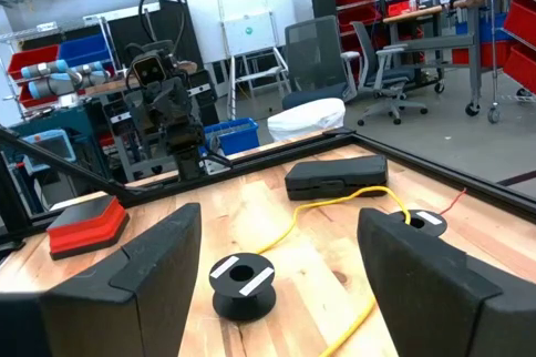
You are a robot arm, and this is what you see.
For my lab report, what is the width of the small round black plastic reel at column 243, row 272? around 60 millimeters
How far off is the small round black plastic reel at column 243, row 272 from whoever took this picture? around 379 millimeters
